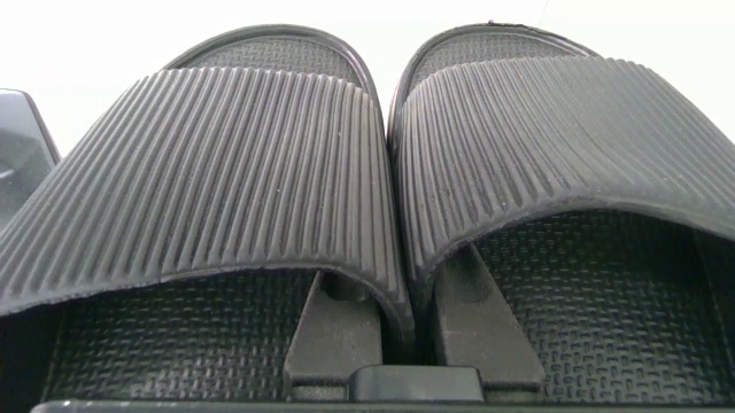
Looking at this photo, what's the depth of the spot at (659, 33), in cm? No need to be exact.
Depth: 36cm.

